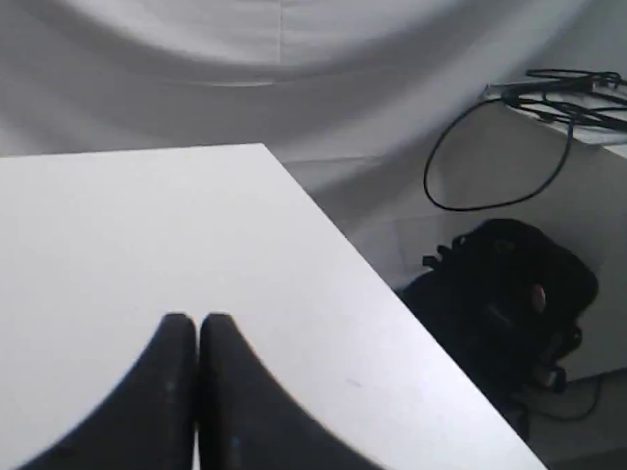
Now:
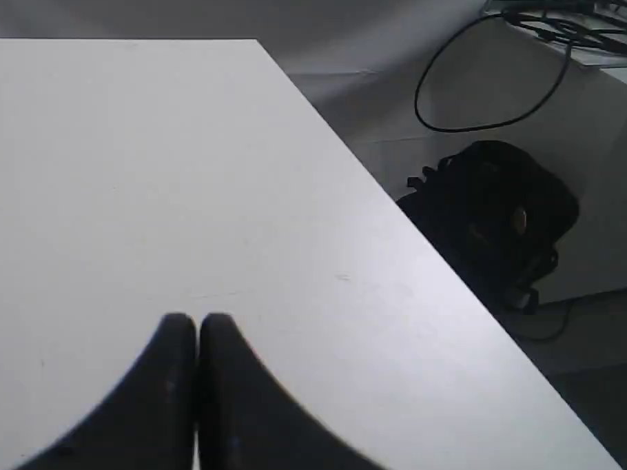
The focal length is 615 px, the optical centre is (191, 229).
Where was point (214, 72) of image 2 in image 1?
[223, 176]
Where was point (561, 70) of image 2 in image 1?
[565, 149]
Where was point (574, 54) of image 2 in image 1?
[576, 134]
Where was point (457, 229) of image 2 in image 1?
[476, 308]
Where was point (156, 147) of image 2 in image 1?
[168, 255]
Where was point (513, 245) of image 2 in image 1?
[534, 323]
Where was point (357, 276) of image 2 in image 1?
[364, 381]
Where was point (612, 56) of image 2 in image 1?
[613, 133]
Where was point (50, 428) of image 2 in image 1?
out of view
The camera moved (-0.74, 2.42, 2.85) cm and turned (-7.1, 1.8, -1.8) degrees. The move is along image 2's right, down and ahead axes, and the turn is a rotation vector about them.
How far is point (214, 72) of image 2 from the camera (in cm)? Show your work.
In image 1: (223, 176)
Lens distortion: small
With the camera's turn undone = (223, 176) rotated by (7.1, -1.8, 1.8) degrees = (207, 99)
Disparity in y = 99 − 72 = 27 px
Pixels from centre = 99 − 229 = -130 px
Depth = (focal length × move down − pixels from centre × move ahead) / disparity = (615 × 2.42 − (-130) × 2.85) / 27 = (1488.3 − (-370.5)) / 27 = 1858.8 / 27 = 68.8 cm
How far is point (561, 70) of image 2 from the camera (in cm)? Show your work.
In image 1: (565, 149)
Lens distortion: small
With the camera's turn undone = (565, 149) rotated by (7.1, -1.8, 1.8) degrees = (551, 84)
Disparity in y = 84 − 70 = 14 px
Pixels from centre = 84 − 229 = -145 px
Depth = (focal length × move down − pixels from centre × move ahead) / disparity = (615 × 2.42 − (-145) × 2.85) / 14 = (1488.3 − (-413.25)) / 14 = 1901.55 / 14 = 135.8 cm
